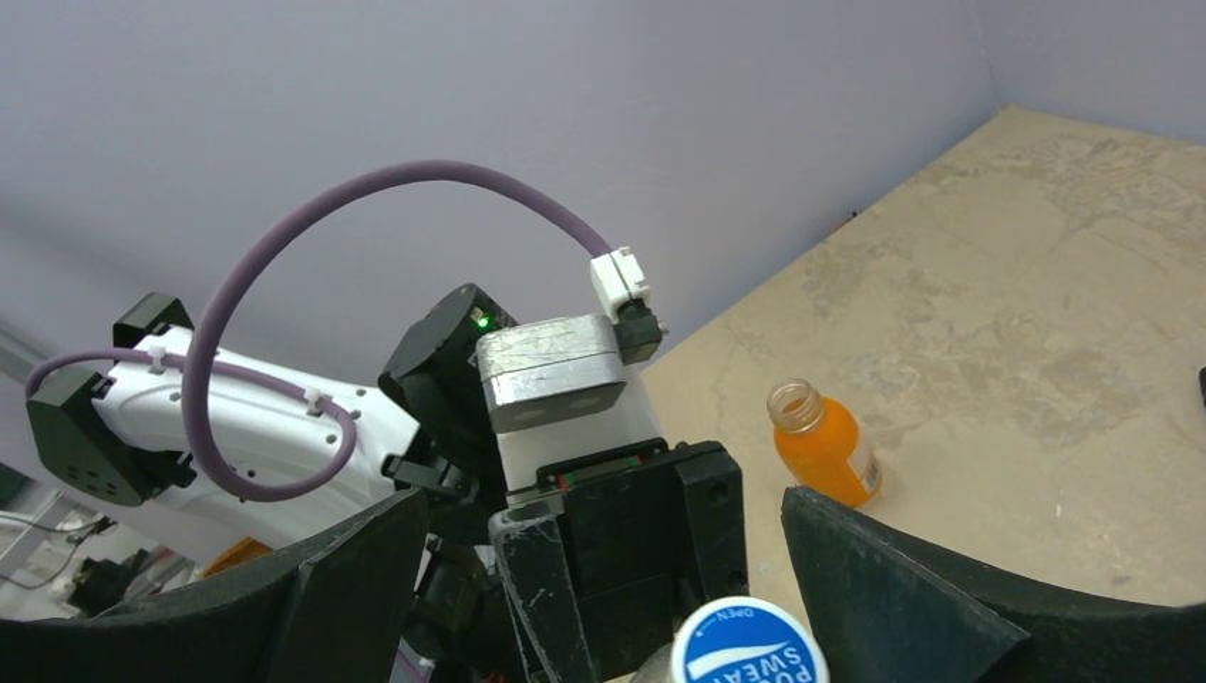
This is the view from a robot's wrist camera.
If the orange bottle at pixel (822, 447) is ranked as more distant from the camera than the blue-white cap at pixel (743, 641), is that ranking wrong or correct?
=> correct
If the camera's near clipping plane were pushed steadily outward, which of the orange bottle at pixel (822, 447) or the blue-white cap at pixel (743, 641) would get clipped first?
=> the blue-white cap
